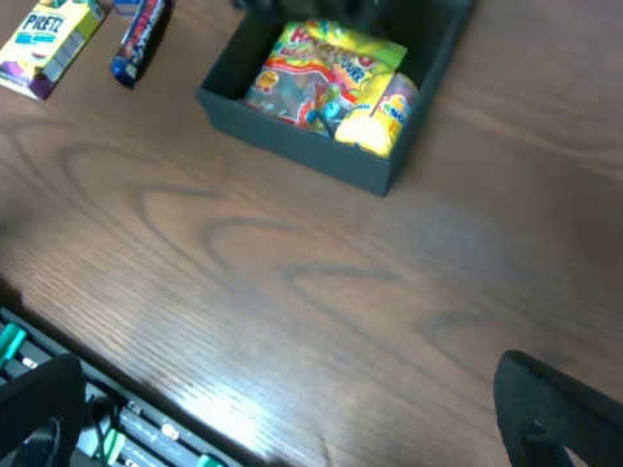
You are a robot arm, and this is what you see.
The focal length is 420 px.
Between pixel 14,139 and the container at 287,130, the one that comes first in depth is the container at 287,130.
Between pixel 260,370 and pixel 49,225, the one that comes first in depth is pixel 260,370.
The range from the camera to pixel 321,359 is 15.2 inches.
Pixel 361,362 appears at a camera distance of 15.1 inches.
